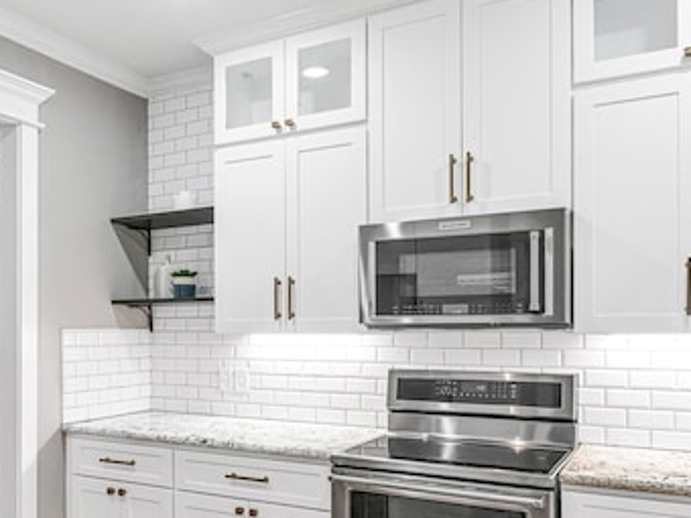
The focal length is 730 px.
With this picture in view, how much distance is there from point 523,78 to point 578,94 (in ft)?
0.68

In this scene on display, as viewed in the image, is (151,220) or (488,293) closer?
(488,293)

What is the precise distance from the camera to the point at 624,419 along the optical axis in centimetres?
288

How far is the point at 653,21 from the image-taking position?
2.76 meters

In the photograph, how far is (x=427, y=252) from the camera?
2.92 metres

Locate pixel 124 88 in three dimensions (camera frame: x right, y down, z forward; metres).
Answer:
(-1.18, -0.90, 3.89)

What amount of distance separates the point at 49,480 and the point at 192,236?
1443 mm

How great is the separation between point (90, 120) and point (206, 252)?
884 millimetres

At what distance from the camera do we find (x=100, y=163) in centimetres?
372

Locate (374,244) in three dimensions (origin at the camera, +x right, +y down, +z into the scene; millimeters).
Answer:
(111, -50, 3010)

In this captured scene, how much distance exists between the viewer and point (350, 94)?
3182 mm

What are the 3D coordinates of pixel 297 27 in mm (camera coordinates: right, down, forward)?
(-221, -1001, 3316)

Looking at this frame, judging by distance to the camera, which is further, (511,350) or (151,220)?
(151,220)

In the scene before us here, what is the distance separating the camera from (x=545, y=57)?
2847 millimetres

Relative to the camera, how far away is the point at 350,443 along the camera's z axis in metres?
2.94

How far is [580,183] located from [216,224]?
156cm

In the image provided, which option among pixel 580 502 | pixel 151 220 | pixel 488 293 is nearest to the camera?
pixel 580 502

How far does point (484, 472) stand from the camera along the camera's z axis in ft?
8.04

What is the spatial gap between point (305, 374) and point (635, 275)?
60.6 inches

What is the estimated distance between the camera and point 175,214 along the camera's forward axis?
361 cm

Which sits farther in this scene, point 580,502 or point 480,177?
point 480,177

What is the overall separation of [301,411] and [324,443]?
1.98ft

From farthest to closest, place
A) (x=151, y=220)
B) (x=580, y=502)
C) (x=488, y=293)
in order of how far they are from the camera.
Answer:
(x=151, y=220) → (x=488, y=293) → (x=580, y=502)
